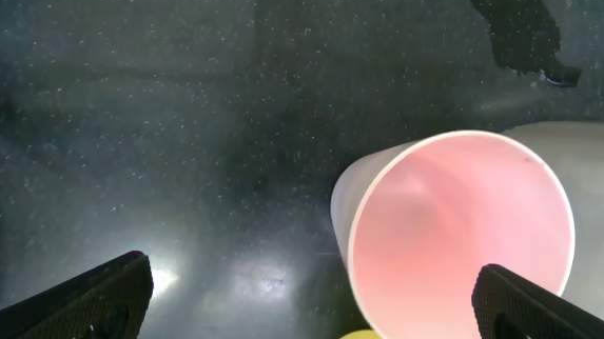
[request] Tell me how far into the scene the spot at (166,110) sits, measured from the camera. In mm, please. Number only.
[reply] 178
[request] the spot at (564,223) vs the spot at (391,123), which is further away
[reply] spot at (391,123)
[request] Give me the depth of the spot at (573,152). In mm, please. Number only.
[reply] 217
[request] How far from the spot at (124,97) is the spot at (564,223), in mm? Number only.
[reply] 199
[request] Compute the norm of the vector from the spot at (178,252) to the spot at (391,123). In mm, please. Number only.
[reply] 139
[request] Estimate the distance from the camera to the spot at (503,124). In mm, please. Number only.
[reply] 209
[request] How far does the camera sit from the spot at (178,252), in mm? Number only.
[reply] 183
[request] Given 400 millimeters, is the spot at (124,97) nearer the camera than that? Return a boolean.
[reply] True
